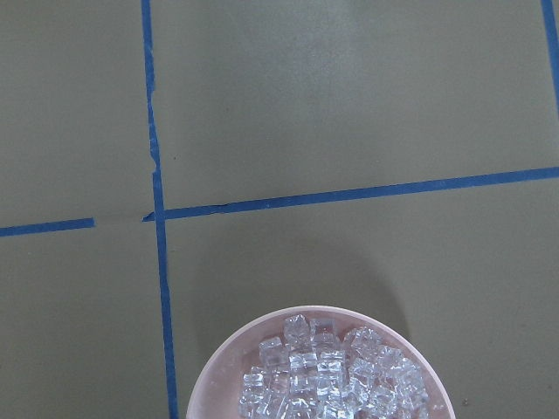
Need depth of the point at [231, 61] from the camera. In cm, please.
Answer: 42.2 centimetres
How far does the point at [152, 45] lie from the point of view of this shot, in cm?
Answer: 43.2 centimetres
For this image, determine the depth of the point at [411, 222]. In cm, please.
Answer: 39.3 centimetres
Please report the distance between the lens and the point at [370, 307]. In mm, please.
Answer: 392 millimetres
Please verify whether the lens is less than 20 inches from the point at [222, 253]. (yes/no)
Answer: yes
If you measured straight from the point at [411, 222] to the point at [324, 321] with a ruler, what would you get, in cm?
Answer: 12.9 centimetres
